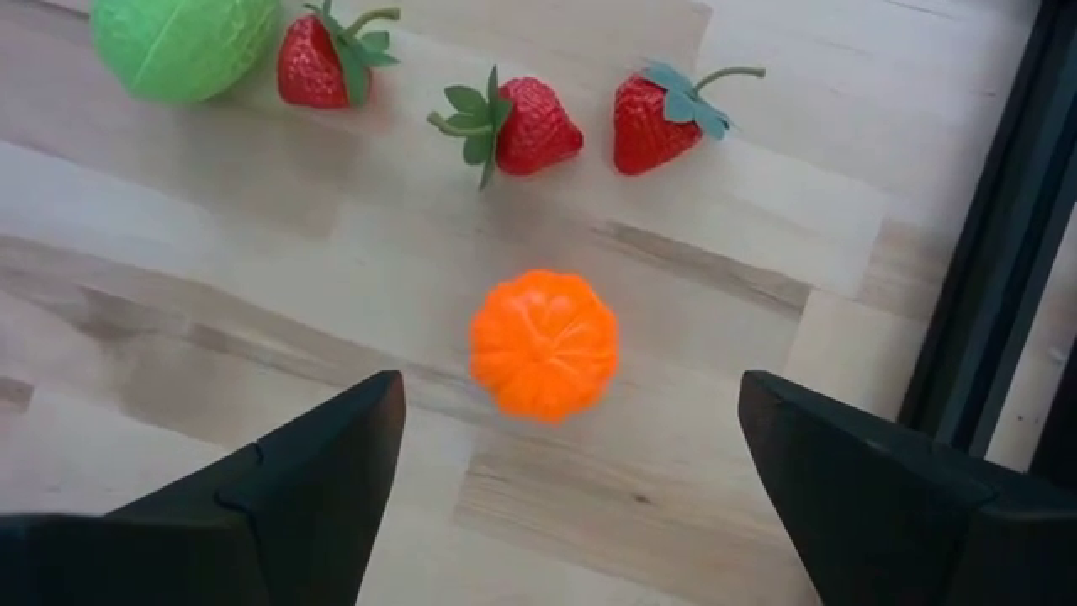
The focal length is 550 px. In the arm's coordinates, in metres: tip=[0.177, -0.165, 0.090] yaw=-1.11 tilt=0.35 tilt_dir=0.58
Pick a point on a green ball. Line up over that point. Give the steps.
Green ball: pixel (182, 42)
Going straight down, the gripper lands at: (579, 358)
Offset right in the image ≈ -0.124 m
Offset up in the image ≈ 0.099 m
Image right, in the arm's axes = (cos(yaw), sin(yaw)) = (cos(-1.11), sin(-1.11)) = (0.445, -0.896)
Image up, in the arm's axes = (-sin(yaw), cos(yaw)) = (0.896, 0.445)
Move = offset right × image right + offset up × image up = -0.124 × (0.445, -0.896) + 0.099 × (0.896, 0.445) = (0.034, 0.155) m
Goal = tip + move = (0.177, -0.165) + (0.034, 0.155) = (0.211, -0.010) m
Length of the move = √(0.034² + 0.155²) = 0.159 m
Lined up before moving (within 0.02 m)? 0.159 ≥ 0.02, so no
